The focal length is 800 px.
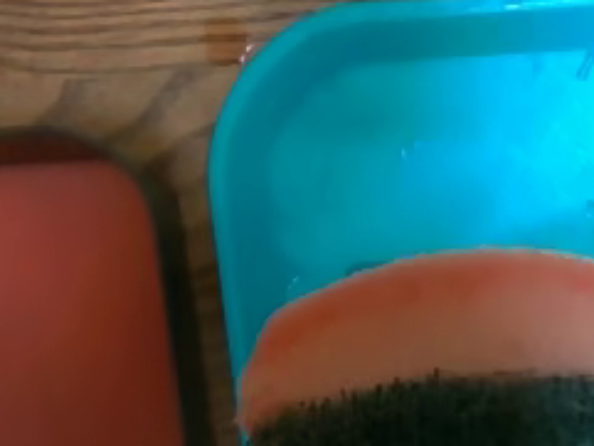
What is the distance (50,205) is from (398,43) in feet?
0.362

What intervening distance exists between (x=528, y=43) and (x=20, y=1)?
0.471 ft

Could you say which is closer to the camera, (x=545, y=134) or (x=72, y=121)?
(x=545, y=134)

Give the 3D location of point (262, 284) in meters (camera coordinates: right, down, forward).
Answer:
(-0.009, 0.018, 0.243)

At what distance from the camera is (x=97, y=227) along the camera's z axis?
253 mm

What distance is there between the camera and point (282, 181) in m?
0.245

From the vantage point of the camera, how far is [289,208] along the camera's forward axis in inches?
9.68

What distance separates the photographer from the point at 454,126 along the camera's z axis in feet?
0.773

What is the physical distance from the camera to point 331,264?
0.805 feet

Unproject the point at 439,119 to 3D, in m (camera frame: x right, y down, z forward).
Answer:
(0.042, -0.030, 0.236)

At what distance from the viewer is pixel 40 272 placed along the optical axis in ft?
0.846

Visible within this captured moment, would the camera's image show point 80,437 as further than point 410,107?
Yes

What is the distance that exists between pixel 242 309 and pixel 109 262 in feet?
0.140

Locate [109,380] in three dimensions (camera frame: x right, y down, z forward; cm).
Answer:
(-5.5, 4.8, 25.7)

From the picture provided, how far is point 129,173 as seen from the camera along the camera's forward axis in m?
0.248

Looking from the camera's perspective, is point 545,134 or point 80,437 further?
point 80,437

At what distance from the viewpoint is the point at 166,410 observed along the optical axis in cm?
25.4

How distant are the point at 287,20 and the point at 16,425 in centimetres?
14.6

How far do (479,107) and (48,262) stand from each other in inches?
5.26

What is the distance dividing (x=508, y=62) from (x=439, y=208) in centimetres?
4.7

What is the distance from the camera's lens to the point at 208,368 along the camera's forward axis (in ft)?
0.827
